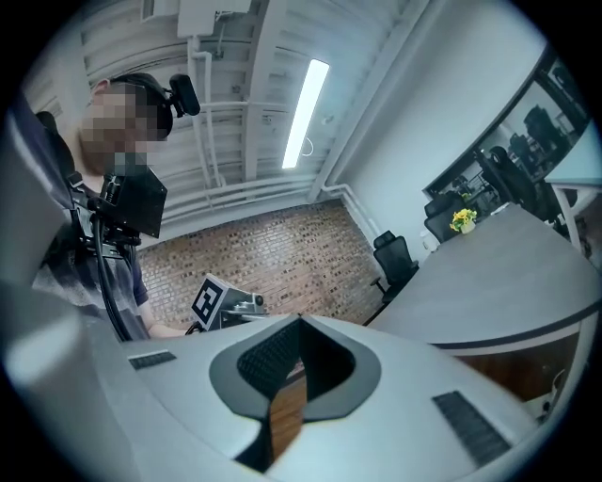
Question: Which is closer to the camera if you compare the surface at (189, 153) and the surface at (322, 234)?
Answer: the surface at (189, 153)

Question: how far past the surface at (248, 288) is the surface at (321, 263), depth-wise
Answer: approximately 1.5 ft

Question: Tell me whether the surface at (425, 246) is closer to the camera than the surface at (363, 195).
Answer: yes

Question: How far does the camera sit from the surface at (309, 249)?
Answer: approximately 7.3 ft

